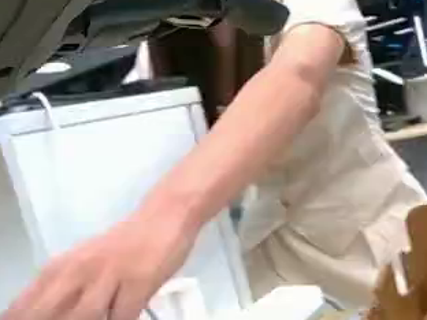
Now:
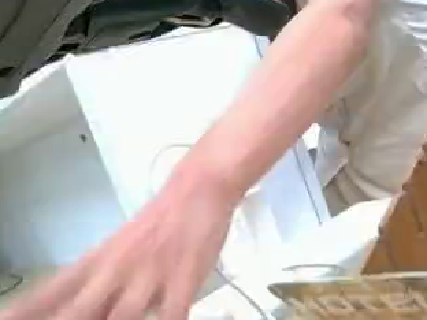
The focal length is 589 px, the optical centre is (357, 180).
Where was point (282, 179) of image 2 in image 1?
[206, 257]
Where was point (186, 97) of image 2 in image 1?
[119, 176]
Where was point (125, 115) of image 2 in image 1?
[56, 195]
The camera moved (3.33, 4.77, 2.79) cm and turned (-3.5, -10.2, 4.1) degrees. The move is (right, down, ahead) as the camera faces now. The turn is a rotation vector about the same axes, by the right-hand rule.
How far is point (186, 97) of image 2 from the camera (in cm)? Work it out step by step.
Match in image 1: (119, 176)
Lens distortion: small
Without the rotation = (119, 176) rotated by (3.5, 10.2, -4.1) degrees = (233, 154)
Disparity in y = 154 − 97 = 57 px
Pixels from centre = 154 − 180 = -26 px
Depth = (focal length × move down − pixels from centre × move ahead) ÷ disparity = (589 × 4.77 − (-26) × 2.79) ÷ 57 = (2809.53 − (-72.54)) ÷ 57 = 2882.07 ÷ 57 = 50.6 cm
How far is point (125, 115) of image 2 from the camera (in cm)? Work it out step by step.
Match in image 1: (56, 195)
Lens distortion: small
Without the rotation = (56, 195) rotated by (3.5, 10.2, -4.1) degrees = (179, 176)
Disparity in y = 176 − 115 = 61 px
Pixels from centre = 176 − 180 = -4 px
Depth = (focal length × move down − pixels from centre × move ahead) ÷ disparity = (589 × 4.77 − (-4) × 2.79) ÷ 61 = (2809.53 − (-11.16)) ÷ 61 = 2820.69 ÷ 61 = 46.2 cm
